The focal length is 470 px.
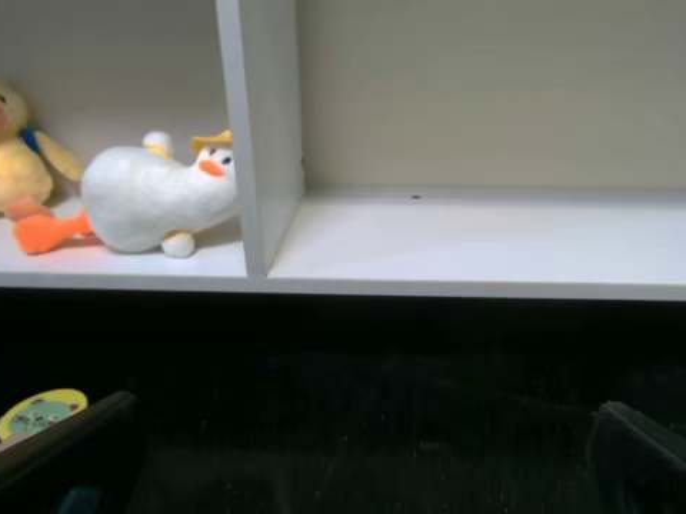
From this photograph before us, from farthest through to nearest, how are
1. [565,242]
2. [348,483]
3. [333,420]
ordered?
[565,242]
[333,420]
[348,483]

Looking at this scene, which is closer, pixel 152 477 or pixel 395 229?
pixel 152 477

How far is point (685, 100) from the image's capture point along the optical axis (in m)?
0.418

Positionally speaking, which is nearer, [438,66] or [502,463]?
[502,463]

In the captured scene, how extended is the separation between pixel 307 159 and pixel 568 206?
0.820ft

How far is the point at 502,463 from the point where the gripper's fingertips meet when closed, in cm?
23.1

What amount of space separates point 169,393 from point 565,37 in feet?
1.446

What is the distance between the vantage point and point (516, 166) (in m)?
0.454

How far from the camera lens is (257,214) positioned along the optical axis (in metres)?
0.301

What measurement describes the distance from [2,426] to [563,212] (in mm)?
455

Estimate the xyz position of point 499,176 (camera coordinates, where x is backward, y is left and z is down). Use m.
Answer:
(-0.459, -0.156, -0.081)

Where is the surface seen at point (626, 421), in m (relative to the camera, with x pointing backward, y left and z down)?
(-0.083, -0.053, 0.031)

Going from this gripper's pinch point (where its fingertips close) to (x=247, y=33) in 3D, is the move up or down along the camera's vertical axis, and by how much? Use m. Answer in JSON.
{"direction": "up", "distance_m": 0.159}

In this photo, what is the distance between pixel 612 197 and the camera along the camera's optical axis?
43.7 cm

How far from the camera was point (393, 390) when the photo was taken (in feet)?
1.132

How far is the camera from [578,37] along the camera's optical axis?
1.314ft

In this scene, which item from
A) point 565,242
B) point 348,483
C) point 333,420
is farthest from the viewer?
point 565,242

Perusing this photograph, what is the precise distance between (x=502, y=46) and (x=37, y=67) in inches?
16.06

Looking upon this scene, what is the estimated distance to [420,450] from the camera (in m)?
0.297

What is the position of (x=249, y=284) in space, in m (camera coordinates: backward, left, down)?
(-0.316, 0.062, 0.019)

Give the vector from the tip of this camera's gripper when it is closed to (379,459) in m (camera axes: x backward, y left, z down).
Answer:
(-0.194, -0.018, 0.096)

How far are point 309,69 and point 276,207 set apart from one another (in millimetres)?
160

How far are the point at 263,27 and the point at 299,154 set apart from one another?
0.135m

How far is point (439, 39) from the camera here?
1.339ft

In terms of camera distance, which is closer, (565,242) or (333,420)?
(333,420)

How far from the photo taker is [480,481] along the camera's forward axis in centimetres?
27.5

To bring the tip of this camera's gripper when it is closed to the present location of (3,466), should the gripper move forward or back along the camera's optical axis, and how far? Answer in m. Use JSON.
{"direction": "back", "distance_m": 0.031}
